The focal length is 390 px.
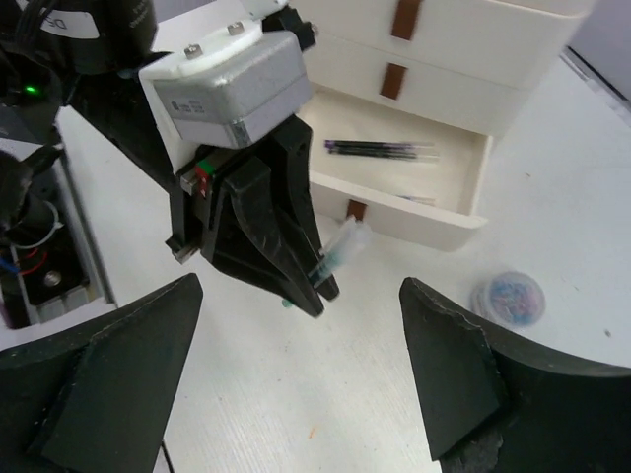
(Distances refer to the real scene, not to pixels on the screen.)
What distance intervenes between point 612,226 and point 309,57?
16.50 inches

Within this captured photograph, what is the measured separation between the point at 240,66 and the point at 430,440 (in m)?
0.128

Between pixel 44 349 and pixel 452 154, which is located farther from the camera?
pixel 452 154

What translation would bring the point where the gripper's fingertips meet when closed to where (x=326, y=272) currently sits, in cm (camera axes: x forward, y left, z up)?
(7.3, -1.3, -0.1)

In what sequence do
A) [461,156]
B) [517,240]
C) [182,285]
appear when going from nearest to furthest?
[182,285] → [517,240] → [461,156]

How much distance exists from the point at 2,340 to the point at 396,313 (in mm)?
461

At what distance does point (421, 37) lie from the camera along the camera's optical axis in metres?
0.350

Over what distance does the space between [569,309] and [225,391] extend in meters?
0.398

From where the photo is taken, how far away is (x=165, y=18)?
2.097ft

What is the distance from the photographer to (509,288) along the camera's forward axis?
399 millimetres

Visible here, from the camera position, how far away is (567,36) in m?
0.307

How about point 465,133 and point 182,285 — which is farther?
point 465,133

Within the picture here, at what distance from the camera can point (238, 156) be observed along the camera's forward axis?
6.90 inches

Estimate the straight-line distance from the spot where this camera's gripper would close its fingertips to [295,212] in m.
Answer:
0.075

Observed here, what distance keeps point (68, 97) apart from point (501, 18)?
31.8cm

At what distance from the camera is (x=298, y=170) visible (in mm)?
202

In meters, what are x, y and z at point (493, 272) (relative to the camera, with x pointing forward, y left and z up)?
(0.455, -0.210, -0.036)

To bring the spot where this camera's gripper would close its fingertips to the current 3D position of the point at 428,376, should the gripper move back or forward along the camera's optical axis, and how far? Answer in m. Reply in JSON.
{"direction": "back", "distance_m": 0.033}

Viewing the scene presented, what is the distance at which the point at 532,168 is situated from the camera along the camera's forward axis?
50.2 centimetres

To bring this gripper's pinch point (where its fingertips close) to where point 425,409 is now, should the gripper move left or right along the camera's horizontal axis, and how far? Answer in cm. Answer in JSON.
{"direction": "right", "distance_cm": 4.1}

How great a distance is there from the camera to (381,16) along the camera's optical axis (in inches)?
13.61

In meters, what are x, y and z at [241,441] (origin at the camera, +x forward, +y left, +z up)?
(0.401, 0.078, -0.209)

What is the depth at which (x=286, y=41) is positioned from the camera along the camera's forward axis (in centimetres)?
12.8

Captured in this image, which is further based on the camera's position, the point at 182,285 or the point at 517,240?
the point at 517,240

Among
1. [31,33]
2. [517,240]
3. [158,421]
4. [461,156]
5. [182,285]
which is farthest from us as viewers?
[461,156]

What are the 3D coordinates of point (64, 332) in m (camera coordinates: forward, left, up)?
(0.090, 0.059, -0.021)

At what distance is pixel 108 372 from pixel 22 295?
48.4 cm
